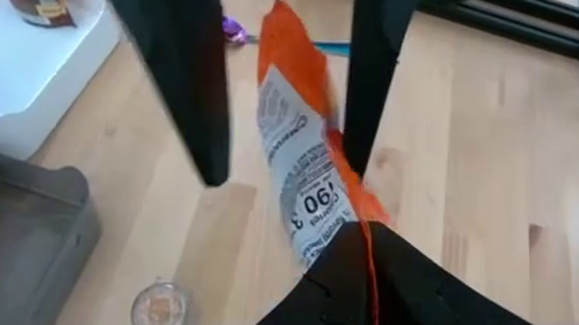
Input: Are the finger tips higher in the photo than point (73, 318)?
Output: Yes
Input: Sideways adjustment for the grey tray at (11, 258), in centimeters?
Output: Left by 25.4 cm
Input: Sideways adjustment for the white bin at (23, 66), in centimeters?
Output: Left by 29.2 cm
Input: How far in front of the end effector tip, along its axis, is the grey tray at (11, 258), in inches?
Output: Around 7.7 in
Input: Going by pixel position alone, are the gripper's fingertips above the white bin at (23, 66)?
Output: No
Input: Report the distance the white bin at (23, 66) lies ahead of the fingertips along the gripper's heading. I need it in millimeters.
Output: Around 318 mm
